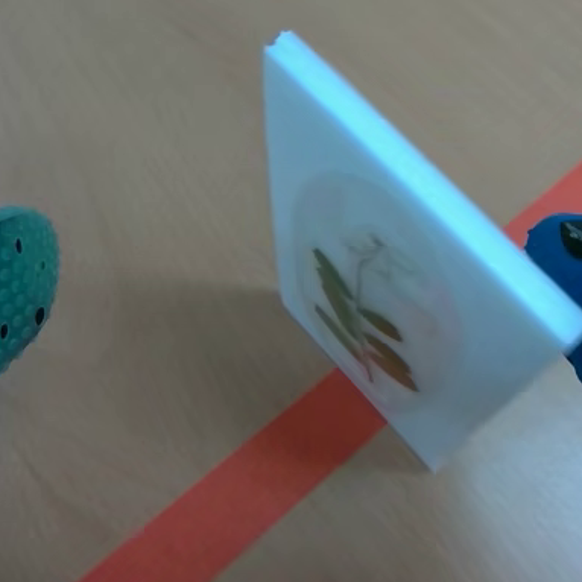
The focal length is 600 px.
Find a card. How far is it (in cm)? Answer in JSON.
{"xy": [385, 298], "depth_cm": 10.3}
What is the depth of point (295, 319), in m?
0.167
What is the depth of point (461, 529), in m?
0.143
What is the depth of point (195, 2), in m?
0.226
